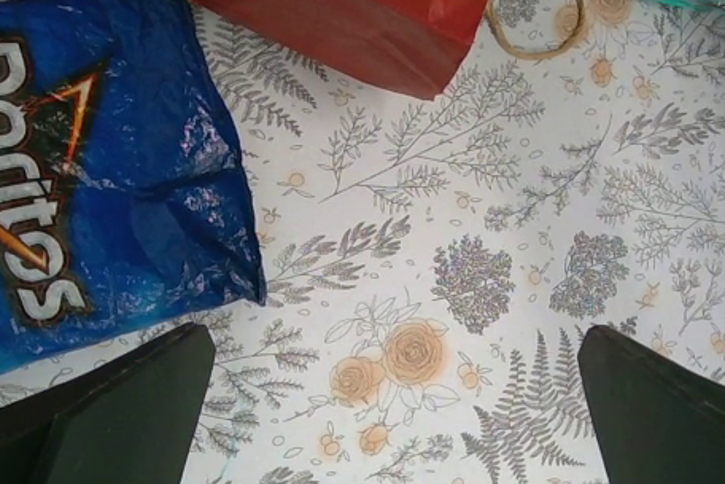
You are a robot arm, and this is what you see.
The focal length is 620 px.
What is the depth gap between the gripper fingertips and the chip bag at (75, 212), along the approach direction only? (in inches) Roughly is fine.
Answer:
That'd be 5 in.
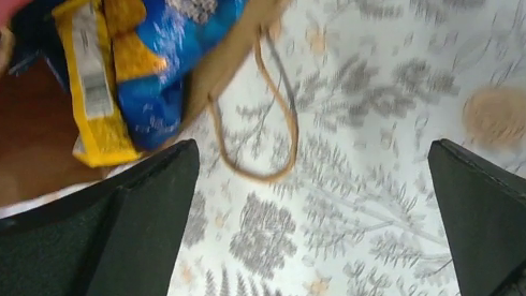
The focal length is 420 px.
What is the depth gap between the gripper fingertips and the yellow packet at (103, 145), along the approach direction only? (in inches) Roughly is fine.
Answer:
That'd be 3 in.
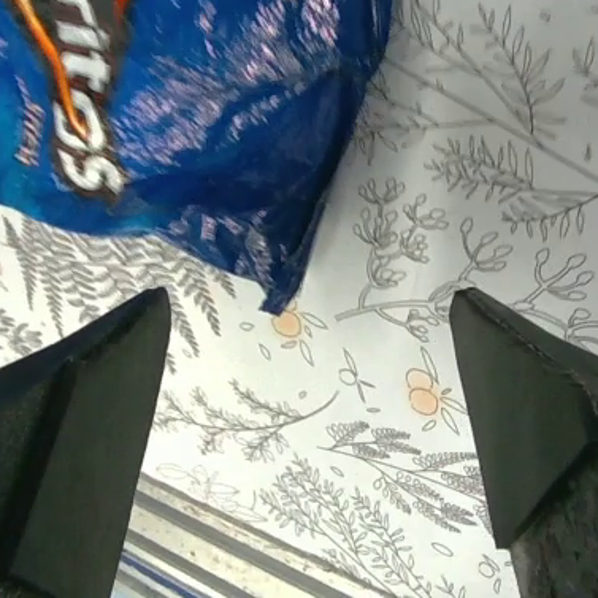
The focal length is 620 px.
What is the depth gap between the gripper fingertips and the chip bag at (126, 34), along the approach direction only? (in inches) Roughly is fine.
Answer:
That'd be 4 in.
